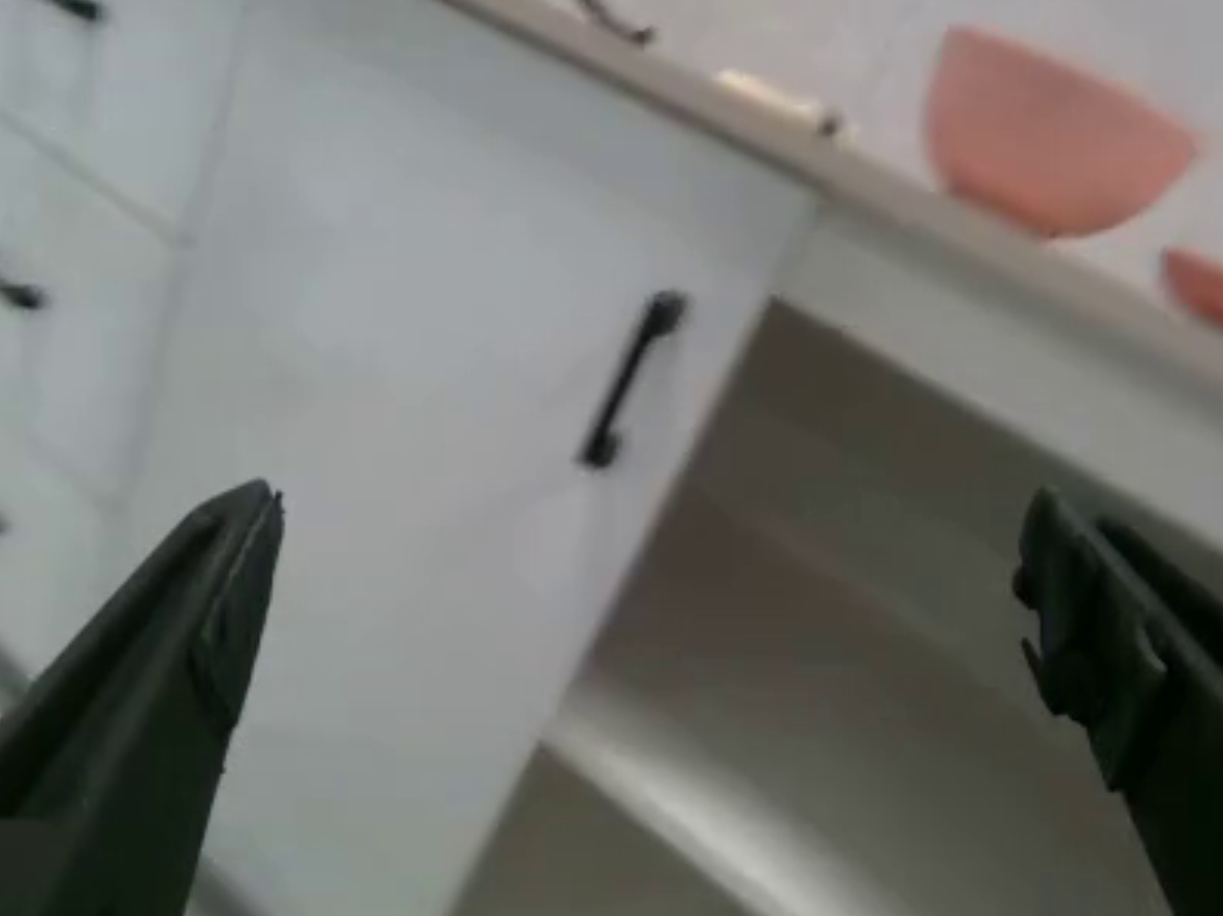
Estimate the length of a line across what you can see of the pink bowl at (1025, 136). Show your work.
True size ~ 12.4 cm
Edge pixels: (927, 94), (1157, 194)
Apparent size = sqrt((1157 - 927)**2 + (194 - 94)**2) = 251 px
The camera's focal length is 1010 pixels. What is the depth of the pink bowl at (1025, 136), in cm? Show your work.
Depth = focal length * true size / apparent size = 1010 * 12.4 / 251 = 49.9 cm
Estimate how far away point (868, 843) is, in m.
0.635
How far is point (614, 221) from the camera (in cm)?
51.3
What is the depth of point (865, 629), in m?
0.865
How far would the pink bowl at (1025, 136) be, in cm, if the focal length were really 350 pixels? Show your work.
Depth = focal length * true size / apparent size = 350 * 12.4 / 251 = 17.3 cm
